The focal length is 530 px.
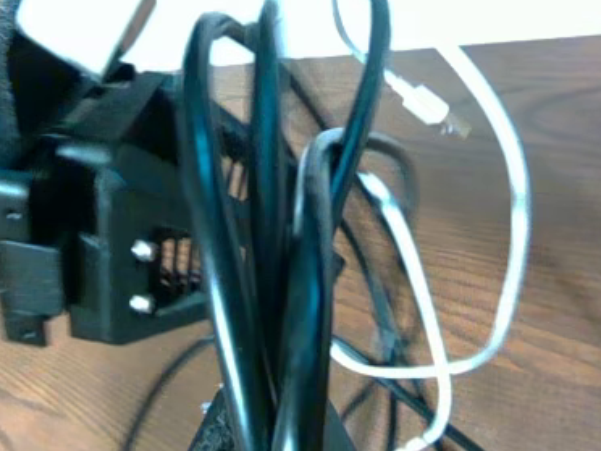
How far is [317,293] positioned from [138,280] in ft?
0.32

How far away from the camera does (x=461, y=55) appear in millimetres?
600

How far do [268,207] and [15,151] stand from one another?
0.10m

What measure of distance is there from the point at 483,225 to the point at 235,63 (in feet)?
1.53

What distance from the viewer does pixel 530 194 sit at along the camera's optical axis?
18.69 inches

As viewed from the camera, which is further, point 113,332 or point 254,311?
point 113,332

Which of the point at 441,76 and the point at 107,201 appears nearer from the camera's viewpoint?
the point at 107,201

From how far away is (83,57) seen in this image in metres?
0.14

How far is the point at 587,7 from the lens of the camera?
523 millimetres

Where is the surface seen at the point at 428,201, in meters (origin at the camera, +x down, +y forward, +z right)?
(-0.023, 0.515, 0.122)

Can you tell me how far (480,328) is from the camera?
428 mm

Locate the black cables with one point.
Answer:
(268, 235)

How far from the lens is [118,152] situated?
145 mm

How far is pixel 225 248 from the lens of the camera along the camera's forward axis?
7.3 centimetres

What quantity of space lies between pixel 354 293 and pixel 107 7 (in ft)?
1.28

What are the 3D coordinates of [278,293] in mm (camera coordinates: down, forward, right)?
(10, 79, -3)

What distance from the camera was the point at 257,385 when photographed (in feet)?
0.22

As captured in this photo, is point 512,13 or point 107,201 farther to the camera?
point 512,13
